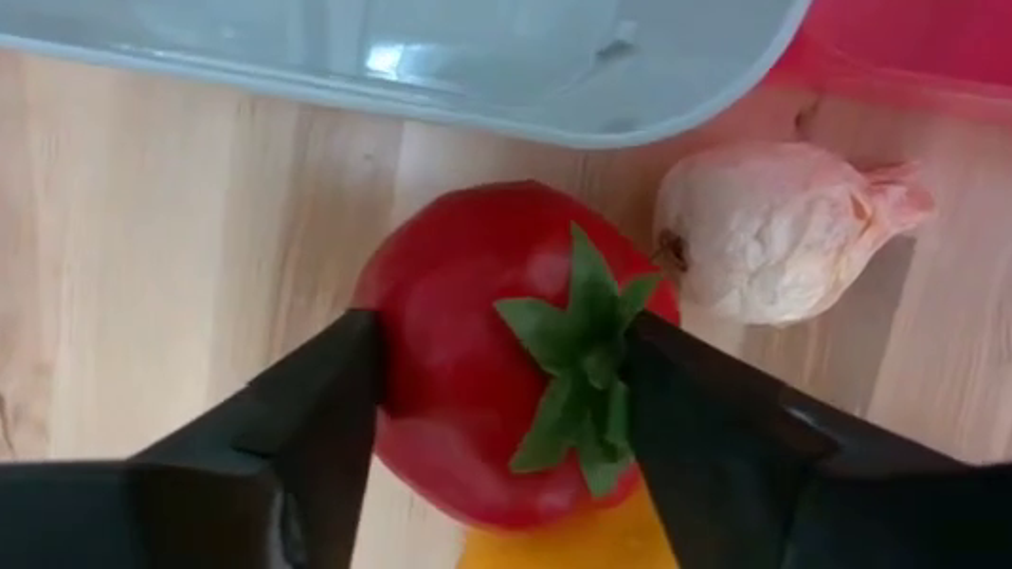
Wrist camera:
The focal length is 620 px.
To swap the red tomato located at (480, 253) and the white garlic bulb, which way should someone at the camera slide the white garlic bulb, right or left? Left
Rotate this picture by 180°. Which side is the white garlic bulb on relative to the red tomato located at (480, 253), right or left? Left
